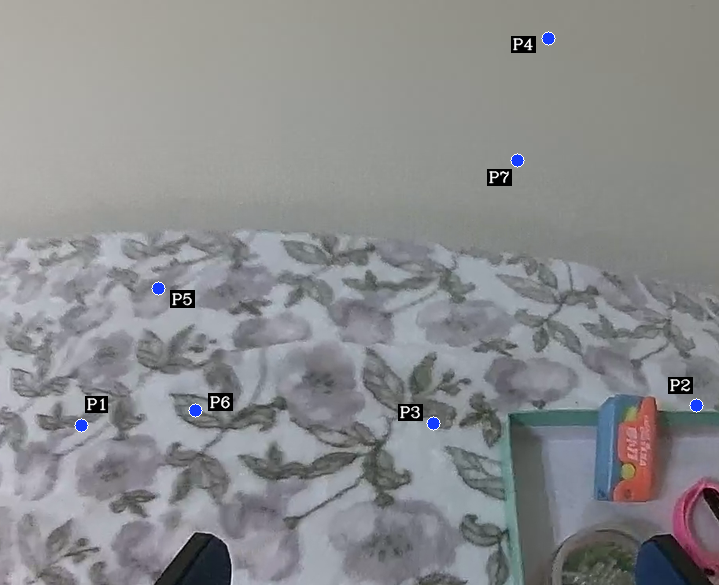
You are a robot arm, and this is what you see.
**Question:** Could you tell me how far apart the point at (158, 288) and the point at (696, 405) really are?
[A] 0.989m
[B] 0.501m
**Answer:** B

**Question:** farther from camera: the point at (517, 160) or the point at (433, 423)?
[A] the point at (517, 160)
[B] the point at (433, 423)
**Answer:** A

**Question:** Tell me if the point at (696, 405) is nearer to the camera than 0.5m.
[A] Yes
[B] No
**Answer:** A

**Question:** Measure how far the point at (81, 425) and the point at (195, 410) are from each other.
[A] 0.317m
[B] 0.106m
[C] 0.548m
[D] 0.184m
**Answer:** B

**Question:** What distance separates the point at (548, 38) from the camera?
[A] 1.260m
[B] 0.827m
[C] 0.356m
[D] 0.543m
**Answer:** C

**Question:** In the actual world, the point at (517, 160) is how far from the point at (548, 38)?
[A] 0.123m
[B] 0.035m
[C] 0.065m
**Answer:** A

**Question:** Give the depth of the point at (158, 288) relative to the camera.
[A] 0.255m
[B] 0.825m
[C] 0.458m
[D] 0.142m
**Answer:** C

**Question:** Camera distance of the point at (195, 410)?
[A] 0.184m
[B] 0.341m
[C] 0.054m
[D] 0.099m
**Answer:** B

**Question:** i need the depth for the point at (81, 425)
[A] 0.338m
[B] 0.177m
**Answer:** A

